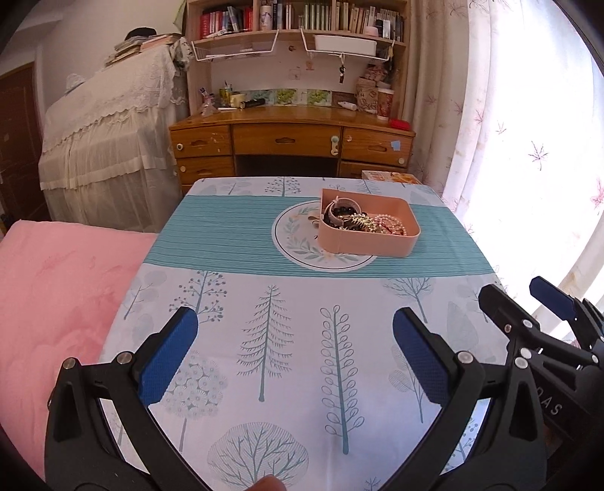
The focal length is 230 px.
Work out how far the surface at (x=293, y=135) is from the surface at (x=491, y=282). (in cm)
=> 90.8 cm.
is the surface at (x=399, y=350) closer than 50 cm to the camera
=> Yes.
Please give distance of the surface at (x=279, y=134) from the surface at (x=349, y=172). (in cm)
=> 36.3 cm.
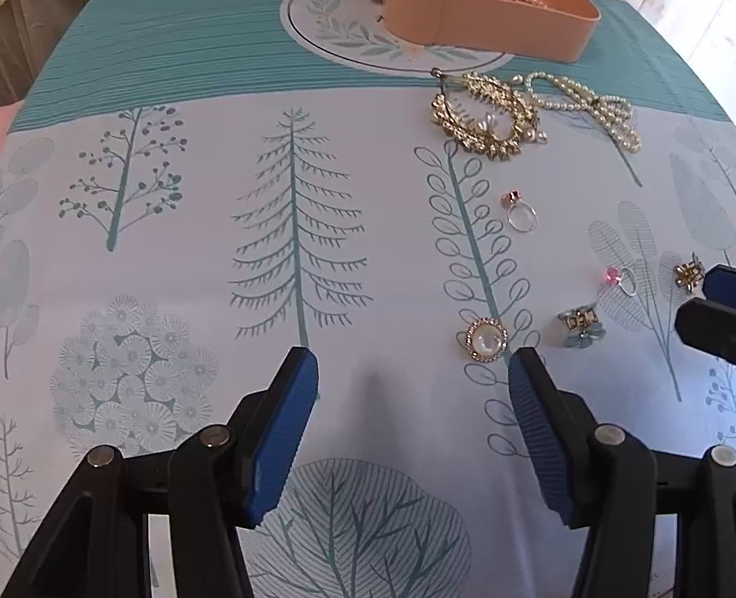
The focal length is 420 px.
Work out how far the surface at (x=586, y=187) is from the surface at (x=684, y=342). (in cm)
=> 12.6 cm.
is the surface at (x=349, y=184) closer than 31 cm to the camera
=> Yes.
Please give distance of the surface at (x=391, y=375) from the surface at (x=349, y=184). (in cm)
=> 9.7 cm.
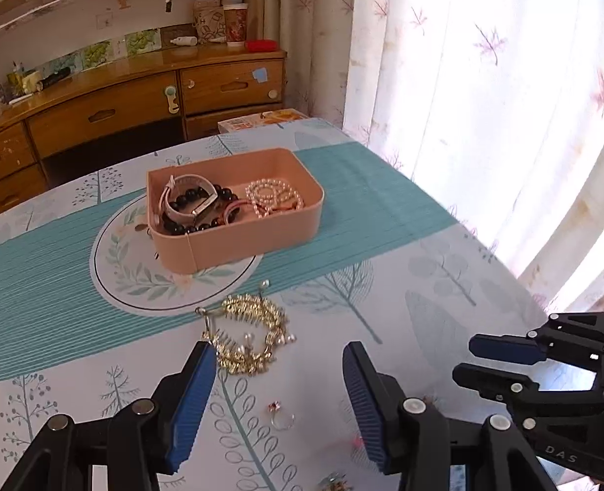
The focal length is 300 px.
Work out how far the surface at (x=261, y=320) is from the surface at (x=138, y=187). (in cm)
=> 26.9 cm.
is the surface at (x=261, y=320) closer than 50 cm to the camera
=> Yes.
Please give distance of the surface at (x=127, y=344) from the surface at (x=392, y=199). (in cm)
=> 34.6 cm.
